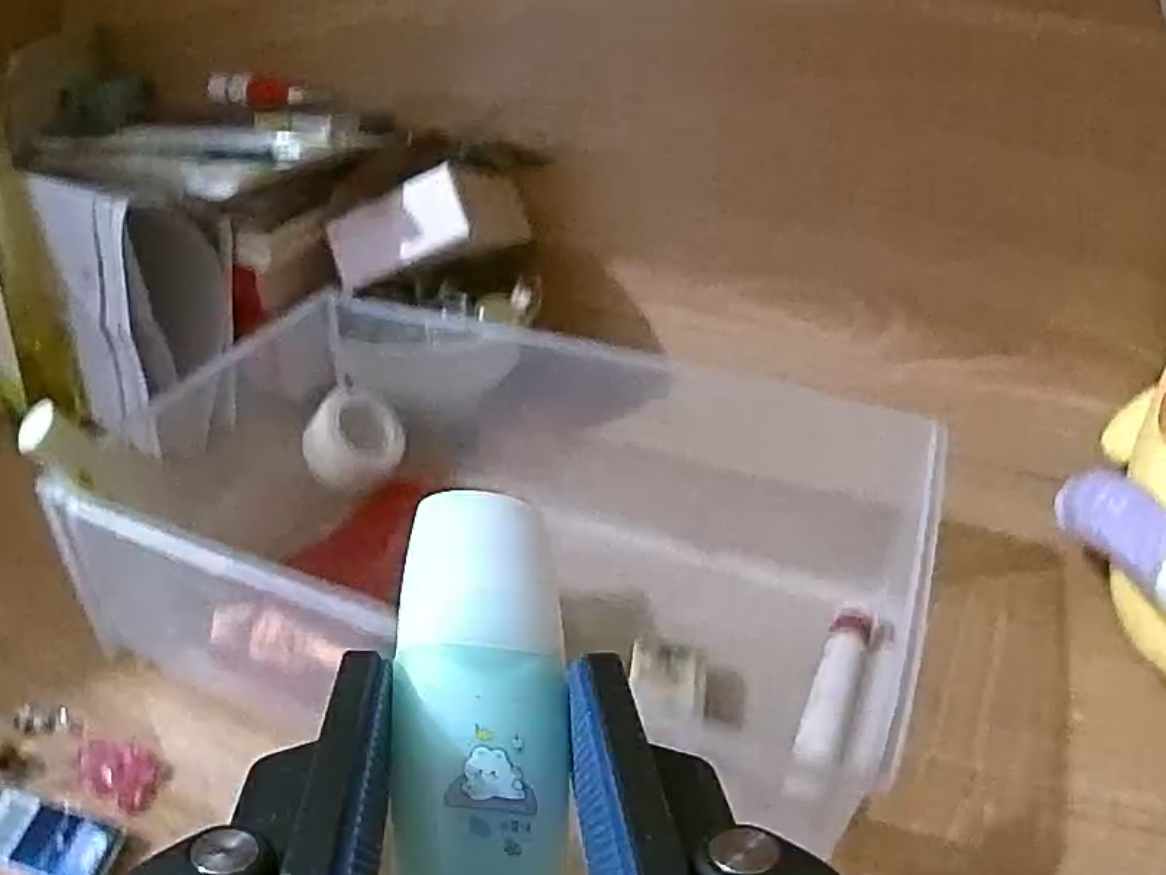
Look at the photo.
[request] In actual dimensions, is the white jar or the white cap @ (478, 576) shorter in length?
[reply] white cap
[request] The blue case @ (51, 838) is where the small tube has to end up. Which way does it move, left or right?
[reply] left
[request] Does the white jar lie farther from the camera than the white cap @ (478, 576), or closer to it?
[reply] farther
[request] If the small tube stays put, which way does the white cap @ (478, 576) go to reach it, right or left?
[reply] right
